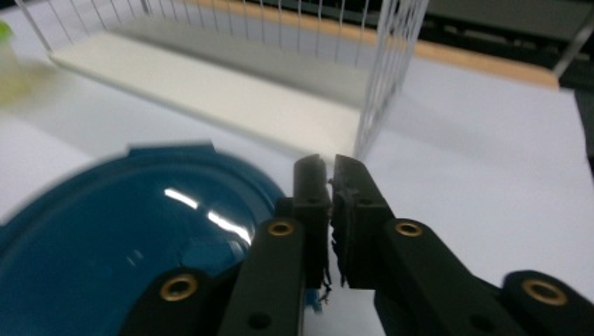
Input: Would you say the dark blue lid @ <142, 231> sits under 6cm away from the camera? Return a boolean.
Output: False
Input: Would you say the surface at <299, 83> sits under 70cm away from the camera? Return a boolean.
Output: True
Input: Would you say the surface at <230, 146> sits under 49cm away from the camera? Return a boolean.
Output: True
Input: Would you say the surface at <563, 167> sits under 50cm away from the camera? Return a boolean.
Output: True
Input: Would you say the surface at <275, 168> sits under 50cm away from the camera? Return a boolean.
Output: True
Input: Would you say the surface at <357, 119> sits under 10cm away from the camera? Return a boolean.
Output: False
